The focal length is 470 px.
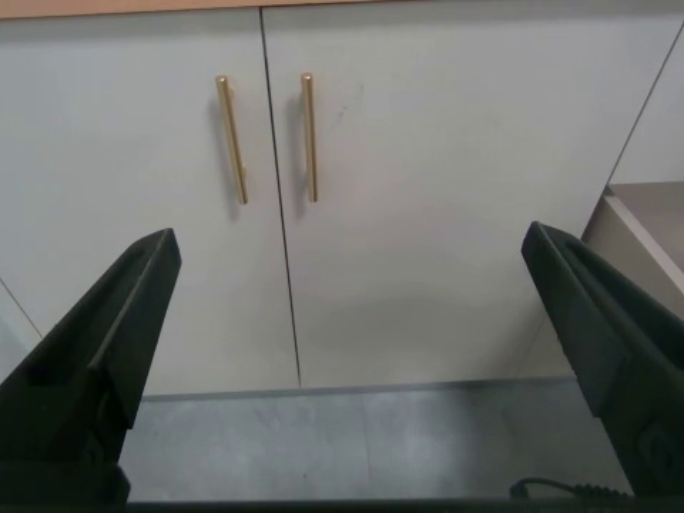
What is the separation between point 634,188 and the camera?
1.942ft

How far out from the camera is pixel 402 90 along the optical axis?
0.475m

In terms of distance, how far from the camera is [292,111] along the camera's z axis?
482 millimetres

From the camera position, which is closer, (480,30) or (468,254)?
(480,30)

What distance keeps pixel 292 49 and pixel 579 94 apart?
30.3 centimetres

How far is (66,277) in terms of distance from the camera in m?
0.617

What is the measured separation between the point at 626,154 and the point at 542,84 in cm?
15.7

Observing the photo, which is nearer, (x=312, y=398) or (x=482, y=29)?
(x=482, y=29)

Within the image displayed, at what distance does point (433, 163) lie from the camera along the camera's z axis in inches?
21.24

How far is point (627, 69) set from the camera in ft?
1.579

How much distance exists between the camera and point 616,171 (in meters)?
0.572

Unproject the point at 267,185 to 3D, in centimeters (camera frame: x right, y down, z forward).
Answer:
(-8.9, -8.3, 54.1)

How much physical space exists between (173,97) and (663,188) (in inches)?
23.43

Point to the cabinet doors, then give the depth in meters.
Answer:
[278, 200], 0.557 meters

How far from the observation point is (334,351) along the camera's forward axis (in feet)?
2.558

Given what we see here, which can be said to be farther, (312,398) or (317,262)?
(312,398)

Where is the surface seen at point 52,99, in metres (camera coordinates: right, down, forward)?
(-0.294, -0.159, 0.451)

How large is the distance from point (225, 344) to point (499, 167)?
0.488m
